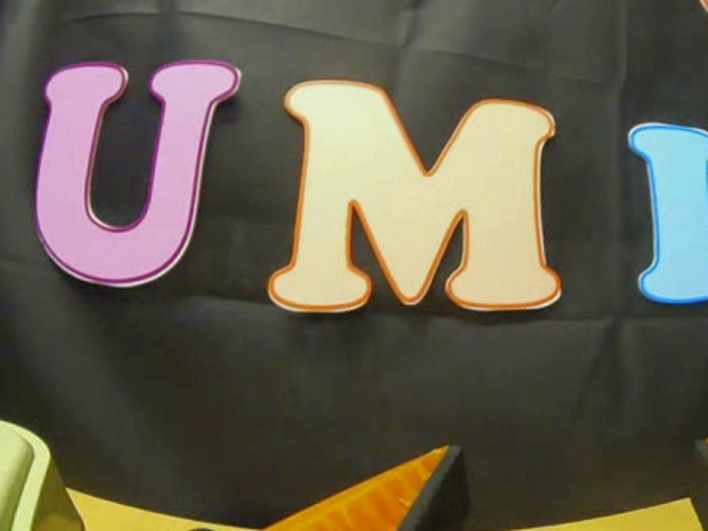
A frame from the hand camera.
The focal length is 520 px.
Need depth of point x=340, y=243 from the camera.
About 55.6 centimetres

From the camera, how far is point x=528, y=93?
About 57.7 centimetres

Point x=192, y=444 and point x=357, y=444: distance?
About 20.3 centimetres

